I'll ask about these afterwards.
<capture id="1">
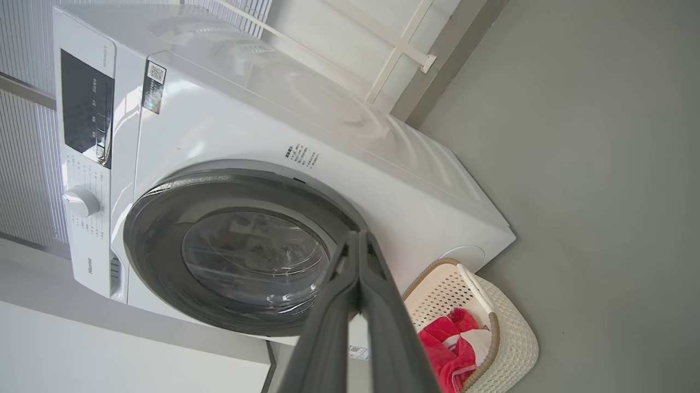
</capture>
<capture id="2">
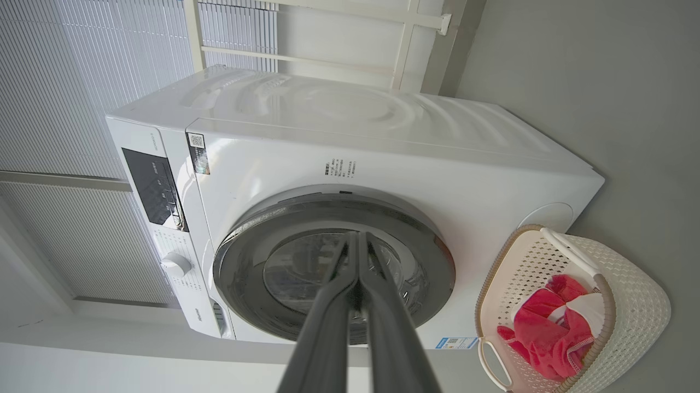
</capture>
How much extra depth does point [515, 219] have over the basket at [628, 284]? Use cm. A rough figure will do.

15

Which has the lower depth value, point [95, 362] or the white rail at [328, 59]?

white rail at [328, 59]

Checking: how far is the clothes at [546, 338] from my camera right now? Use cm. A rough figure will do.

40

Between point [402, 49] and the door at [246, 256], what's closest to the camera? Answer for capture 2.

door at [246, 256]

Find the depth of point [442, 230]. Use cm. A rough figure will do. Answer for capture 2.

50

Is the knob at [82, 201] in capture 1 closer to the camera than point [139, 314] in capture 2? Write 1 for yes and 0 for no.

1

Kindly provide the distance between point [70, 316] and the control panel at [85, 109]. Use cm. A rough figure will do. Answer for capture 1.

189

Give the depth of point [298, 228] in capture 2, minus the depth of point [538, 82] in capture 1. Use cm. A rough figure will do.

-22

